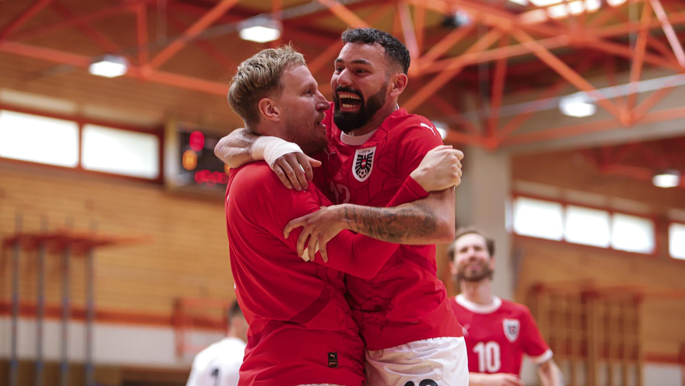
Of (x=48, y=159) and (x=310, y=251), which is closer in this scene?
(x=310, y=251)

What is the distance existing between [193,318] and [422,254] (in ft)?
48.9

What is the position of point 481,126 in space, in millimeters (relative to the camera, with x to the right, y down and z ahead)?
(3489, -1673, 23328)

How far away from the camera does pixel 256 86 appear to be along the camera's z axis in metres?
4.66

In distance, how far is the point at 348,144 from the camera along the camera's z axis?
474cm

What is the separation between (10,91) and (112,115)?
6.88ft

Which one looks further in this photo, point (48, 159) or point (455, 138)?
point (455, 138)

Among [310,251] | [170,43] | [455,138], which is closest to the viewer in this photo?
[310,251]

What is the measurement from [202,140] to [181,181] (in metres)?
0.99

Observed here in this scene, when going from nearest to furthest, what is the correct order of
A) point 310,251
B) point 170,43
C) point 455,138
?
point 310,251 → point 170,43 → point 455,138

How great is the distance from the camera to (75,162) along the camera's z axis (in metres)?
17.9

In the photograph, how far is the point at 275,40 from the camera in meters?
19.0

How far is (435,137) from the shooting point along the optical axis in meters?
4.54

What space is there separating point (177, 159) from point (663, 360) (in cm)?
1663

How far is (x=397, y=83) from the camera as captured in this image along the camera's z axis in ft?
15.7

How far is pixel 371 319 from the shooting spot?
4.52 metres

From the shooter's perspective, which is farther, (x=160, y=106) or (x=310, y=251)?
(x=160, y=106)

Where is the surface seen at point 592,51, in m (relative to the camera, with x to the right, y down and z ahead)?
(5.92, -3.34, 21.95)

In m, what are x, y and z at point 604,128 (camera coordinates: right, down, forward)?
(5.92, -1.47, 20.98)

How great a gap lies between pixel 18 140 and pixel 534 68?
41.4ft

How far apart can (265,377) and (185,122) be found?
594 inches

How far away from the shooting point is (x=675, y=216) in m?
29.0

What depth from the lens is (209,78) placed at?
64.8ft
